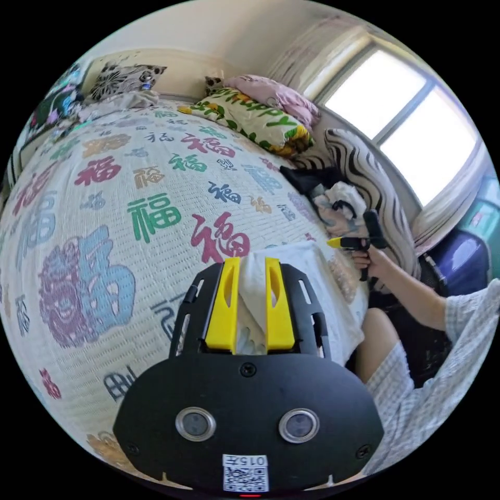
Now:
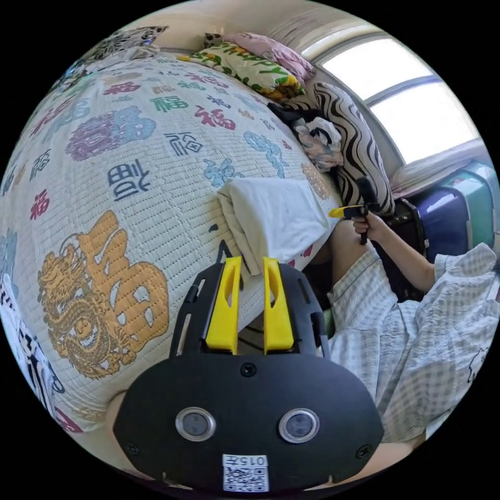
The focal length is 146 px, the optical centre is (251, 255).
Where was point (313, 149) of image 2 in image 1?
[336, 227]
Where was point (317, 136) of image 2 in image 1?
[340, 210]
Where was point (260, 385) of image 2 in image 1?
on the gripper
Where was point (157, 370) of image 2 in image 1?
on the gripper
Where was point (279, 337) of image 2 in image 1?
on the gripper
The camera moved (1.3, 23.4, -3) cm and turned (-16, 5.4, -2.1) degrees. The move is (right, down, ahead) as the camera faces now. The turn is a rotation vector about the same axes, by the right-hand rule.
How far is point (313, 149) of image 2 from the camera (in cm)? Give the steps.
Match in image 1: (336, 227)
Lens distortion: too large to triangulate
Depth ≈ 51.6 cm
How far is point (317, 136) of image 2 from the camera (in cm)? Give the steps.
Match in image 1: (340, 210)
Lens distortion: too large to triangulate
Depth ≈ 49.0 cm
